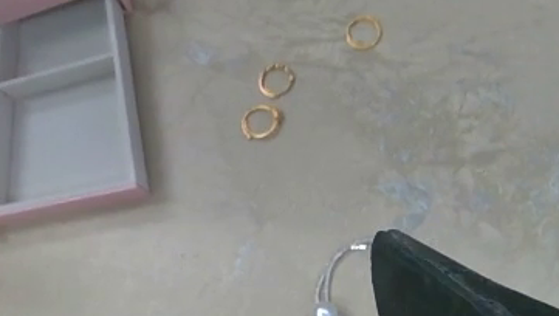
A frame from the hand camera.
How far does point x=511, y=214 lie from the point of view of this shot? Round it.
0.39 meters
please estimate depth for point x=360, y=237
Round it.
0.40 meters
How do point x=434, y=151 and point x=401, y=259 compare, which is closer to the camera?
point x=401, y=259
What is the true 3D distance from point x=434, y=151 to point x=401, y=259? Round it.
0.28 meters
How far is point x=237, y=62 from where the picture was taken? Round it.
0.43 meters
Camera-to-point x=279, y=115 range? Round it.
0.42 meters
What is the depth value of point x=268, y=225? Round it.
0.40 meters
Estimate the distance that separates point x=268, y=225 and point x=360, y=237. Round it.
0.05 meters
